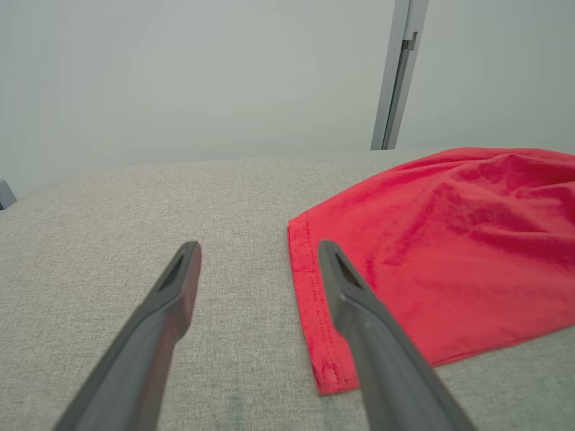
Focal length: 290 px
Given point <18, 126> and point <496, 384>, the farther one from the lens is point <18, 126>.
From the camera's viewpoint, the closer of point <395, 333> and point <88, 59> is point <395, 333>.
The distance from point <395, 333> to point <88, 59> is 717 mm.
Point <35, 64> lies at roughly 533 mm from the camera.
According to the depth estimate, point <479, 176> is 289 mm from the camera.
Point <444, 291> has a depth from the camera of 205 mm.
